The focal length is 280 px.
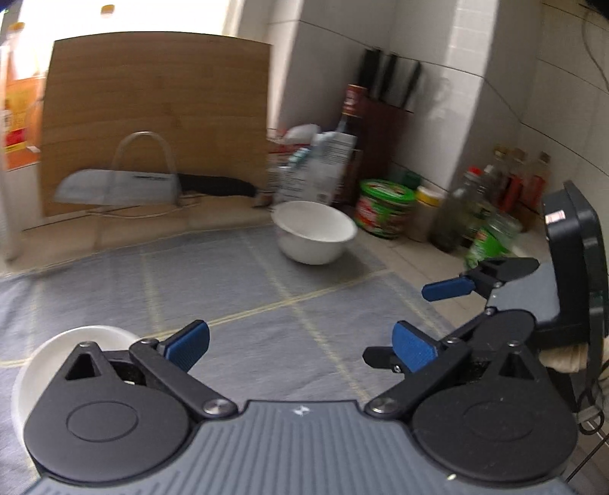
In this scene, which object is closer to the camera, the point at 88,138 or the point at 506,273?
the point at 506,273

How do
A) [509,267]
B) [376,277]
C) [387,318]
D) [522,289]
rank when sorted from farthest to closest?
[376,277]
[387,318]
[509,267]
[522,289]

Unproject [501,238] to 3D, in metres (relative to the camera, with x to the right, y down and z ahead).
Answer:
(0.372, -0.031, 0.439)

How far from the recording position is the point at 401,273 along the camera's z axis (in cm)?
35.9

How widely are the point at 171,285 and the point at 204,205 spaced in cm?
18.3

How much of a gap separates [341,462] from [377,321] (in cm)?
25.2

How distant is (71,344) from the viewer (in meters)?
0.17

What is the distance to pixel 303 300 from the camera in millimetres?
289

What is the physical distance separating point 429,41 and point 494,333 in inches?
24.22

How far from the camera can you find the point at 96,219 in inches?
13.21

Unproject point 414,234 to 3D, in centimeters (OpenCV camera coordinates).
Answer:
(21.0, -3.9, 50.8)

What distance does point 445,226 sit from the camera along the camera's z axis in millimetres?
503

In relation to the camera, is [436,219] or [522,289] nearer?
[522,289]

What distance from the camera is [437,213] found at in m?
0.49

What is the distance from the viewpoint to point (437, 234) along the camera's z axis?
1.651 feet

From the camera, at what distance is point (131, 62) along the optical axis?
247mm

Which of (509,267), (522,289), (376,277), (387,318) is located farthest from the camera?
(376,277)

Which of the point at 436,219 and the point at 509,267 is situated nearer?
the point at 509,267

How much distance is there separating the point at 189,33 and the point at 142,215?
0.892 feet

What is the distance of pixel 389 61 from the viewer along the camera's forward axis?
0.46m

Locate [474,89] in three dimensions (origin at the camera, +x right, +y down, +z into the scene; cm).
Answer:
(33.2, -32.2, 40.6)

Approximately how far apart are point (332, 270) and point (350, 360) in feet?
0.43

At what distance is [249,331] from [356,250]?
213mm
